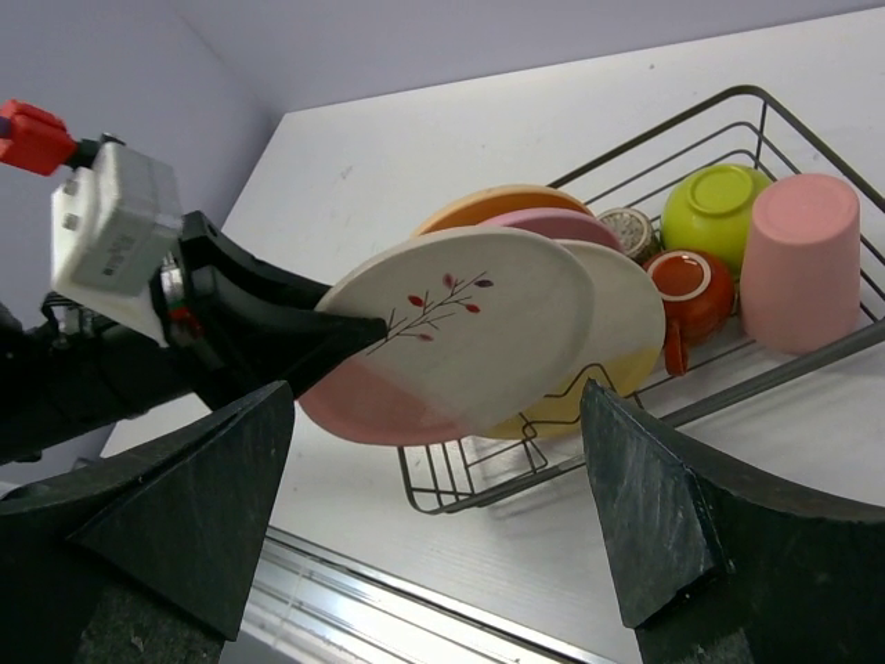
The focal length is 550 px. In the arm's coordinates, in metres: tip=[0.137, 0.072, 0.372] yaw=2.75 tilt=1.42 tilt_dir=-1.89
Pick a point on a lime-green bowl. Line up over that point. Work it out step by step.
Lime-green bowl: at (719, 208)
Spot straight below the gripper: (652, 558)
Gap right in the image ~ 0.114 m
Gap up in the image ~ 0.262 m
Image right, in the arm's axes = (cos(yaw), sin(yaw)) = (cos(2.75), sin(2.75)) = (-0.924, 0.382)
Image up, in the arm's axes = (-sin(yaw), cos(yaw)) = (-0.382, -0.924)
Move = gap right * image right + gap up * image up = 0.114 * (-0.924, 0.382) + 0.262 * (-0.382, -0.924) = (-0.205, -0.199) m
Goal = tip + move = (0.137, 0.072) + (-0.205, -0.199) = (-0.068, -0.127) m
Distance to move = sqrt((-0.205)**2 + (-0.199)**2) = 0.286 m
Lined up before the move (within 0.02 m)? 0.286 >= 0.02, so no
